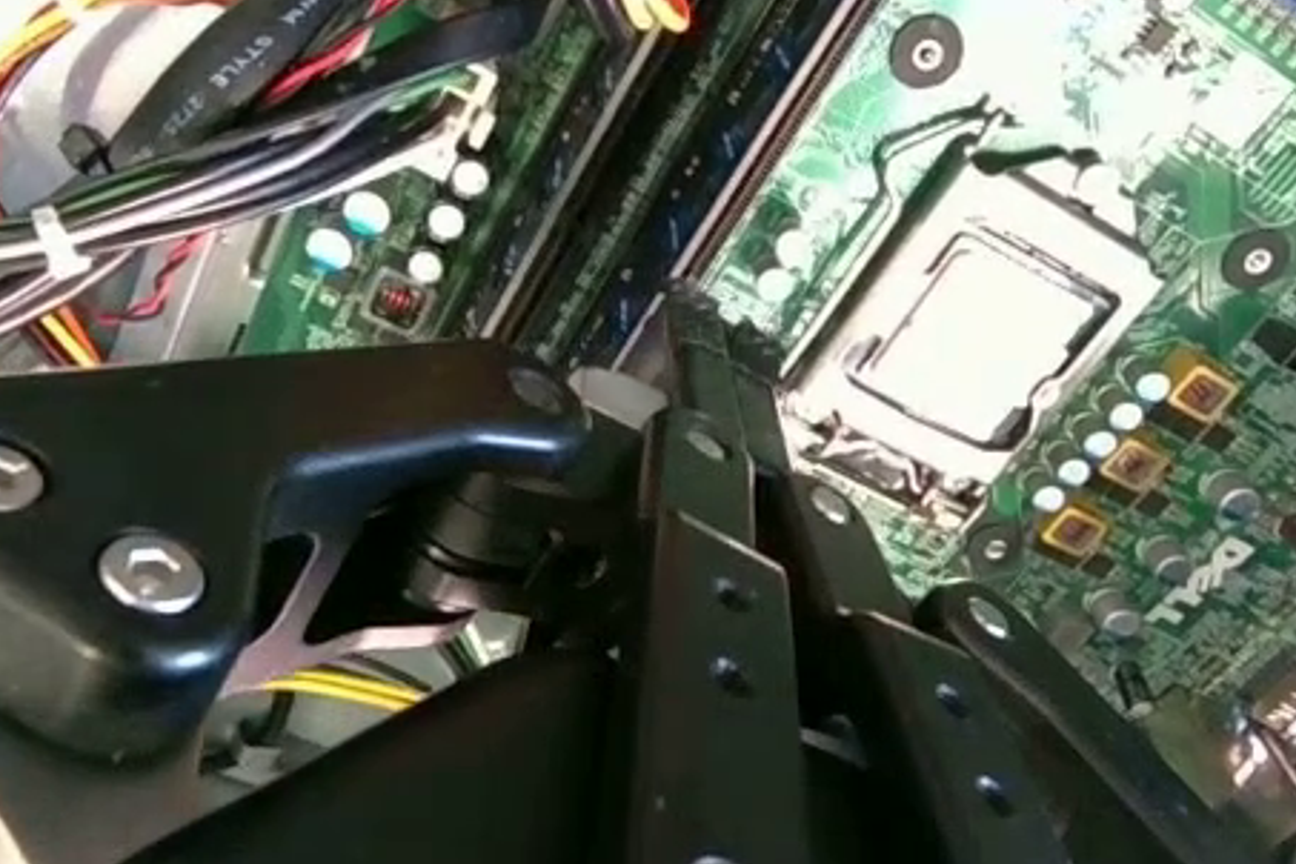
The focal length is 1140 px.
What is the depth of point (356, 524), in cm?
9.9
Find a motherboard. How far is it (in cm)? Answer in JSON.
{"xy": [1102, 167], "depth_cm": 19.2}
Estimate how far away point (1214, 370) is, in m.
0.207
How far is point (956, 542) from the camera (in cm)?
23.5
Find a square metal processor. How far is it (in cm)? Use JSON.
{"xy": [994, 301], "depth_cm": 20.2}
